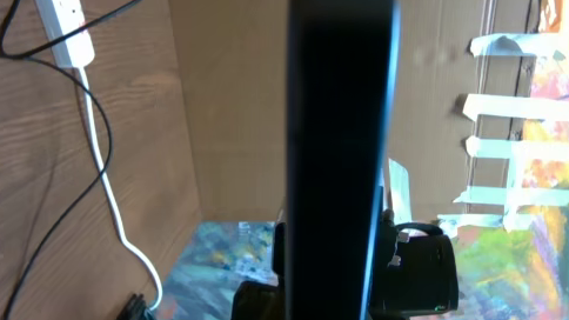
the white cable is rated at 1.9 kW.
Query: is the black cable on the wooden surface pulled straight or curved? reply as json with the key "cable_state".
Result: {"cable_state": "curved"}
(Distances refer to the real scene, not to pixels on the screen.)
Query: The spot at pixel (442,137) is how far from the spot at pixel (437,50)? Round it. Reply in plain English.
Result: About 9 inches.
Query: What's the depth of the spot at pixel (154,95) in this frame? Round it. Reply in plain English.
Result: I'd estimate 33 inches.
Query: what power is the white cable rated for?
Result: the white cable is rated at 1.9 kW.
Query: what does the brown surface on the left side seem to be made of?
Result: it looks like wood, or something with a wood-grain finish.
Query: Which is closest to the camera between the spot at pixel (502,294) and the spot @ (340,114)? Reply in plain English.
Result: The spot @ (340,114) is closer to the camera.
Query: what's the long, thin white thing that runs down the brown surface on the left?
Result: it's a white power cable.
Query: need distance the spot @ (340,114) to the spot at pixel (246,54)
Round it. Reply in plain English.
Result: They're about 37 inches apart.
